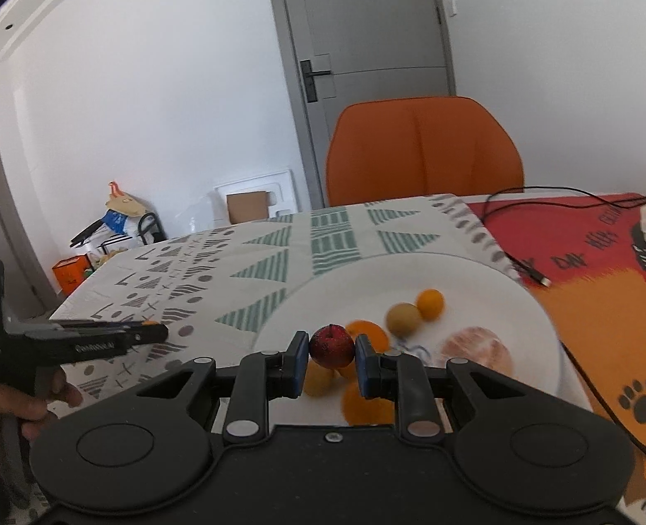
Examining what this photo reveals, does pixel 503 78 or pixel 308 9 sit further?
pixel 308 9

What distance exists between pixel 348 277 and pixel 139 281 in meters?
0.33

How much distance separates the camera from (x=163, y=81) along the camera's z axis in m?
1.37

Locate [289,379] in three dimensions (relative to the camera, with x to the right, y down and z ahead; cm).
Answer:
(-1.1, 3.7, 9.1)

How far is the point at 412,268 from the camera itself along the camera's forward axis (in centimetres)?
26.1

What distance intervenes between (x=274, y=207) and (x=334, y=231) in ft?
4.51

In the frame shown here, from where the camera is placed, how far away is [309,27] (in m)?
1.24

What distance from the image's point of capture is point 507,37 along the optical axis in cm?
73.4

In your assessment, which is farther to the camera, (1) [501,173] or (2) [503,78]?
(2) [503,78]

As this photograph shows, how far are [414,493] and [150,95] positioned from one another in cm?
199.2

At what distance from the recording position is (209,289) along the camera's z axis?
0.35 meters

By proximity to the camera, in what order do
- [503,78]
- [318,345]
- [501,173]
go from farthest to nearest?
[503,78]
[501,173]
[318,345]

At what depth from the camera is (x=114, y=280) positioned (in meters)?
0.44

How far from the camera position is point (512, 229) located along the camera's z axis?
354 millimetres

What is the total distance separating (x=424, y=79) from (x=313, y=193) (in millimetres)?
885

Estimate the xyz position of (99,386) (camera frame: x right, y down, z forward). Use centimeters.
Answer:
(-22.9, 12.4, 23.5)

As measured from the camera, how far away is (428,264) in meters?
0.26

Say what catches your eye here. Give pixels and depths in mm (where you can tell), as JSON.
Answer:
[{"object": "white plate", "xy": [511, 297], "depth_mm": 199}, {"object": "brownish round fruit", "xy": [404, 319], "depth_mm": 220}, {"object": "black cable", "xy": [536, 275]}, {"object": "peeled citrus", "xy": [476, 353]}, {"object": "small dark red apple", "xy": [332, 345], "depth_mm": 121}]
